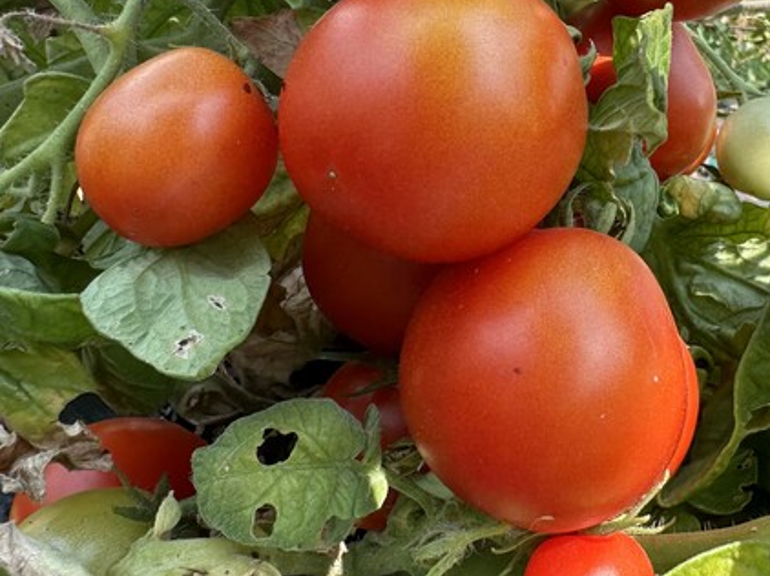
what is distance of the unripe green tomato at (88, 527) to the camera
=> Approx. 12.0 in
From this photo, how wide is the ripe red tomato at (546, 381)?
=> Approx. 2.3 in
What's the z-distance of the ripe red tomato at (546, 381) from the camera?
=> Approx. 10.9 in
